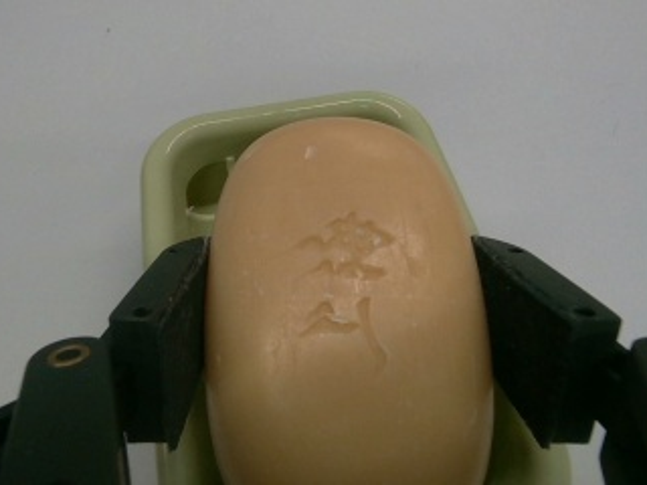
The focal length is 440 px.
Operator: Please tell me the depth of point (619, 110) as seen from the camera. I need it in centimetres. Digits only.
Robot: 17.9
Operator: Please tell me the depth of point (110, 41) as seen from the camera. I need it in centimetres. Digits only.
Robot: 18.4
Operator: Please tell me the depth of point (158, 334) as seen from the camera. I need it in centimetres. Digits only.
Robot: 6.4
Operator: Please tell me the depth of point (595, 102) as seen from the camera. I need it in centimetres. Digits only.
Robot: 18.1
